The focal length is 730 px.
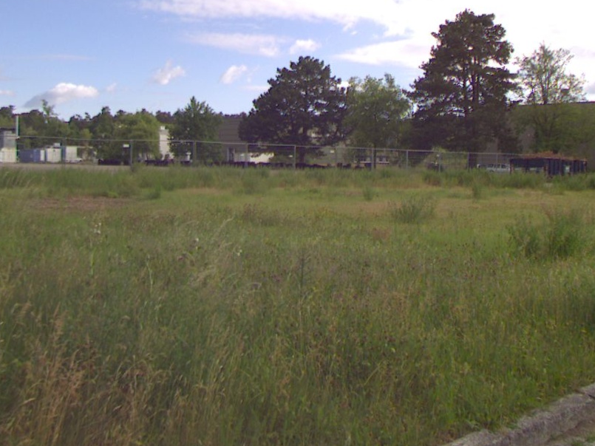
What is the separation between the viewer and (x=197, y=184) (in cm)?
2838

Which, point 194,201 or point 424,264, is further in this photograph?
point 194,201

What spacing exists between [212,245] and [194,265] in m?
1.27

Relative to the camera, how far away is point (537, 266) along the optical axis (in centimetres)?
799

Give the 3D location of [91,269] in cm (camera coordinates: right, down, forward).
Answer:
(-186, 41, 652)

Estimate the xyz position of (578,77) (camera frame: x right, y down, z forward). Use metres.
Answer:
(30.15, -15.24, 81.34)

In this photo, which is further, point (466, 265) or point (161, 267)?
point (466, 265)

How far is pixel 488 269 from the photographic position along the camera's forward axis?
8.32 metres

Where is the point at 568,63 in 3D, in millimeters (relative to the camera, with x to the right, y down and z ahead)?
(28676, -16563, 79990)

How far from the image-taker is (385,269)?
7182 mm

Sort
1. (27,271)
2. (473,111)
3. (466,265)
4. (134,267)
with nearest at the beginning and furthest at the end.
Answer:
(27,271), (134,267), (466,265), (473,111)

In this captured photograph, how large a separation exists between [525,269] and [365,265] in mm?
1606

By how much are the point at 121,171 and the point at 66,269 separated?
72.4 feet

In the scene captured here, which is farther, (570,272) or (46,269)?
(570,272)

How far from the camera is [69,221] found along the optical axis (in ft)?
42.5

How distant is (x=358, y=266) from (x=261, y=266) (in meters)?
0.99

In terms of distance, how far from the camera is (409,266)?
24.1 ft

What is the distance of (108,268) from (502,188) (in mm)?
25344

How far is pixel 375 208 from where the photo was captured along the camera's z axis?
19.7 m

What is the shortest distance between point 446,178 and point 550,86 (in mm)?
50994

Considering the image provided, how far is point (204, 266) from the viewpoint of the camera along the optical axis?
22.2 feet

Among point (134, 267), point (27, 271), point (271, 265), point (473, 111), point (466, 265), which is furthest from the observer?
point (473, 111)

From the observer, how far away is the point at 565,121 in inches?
3163
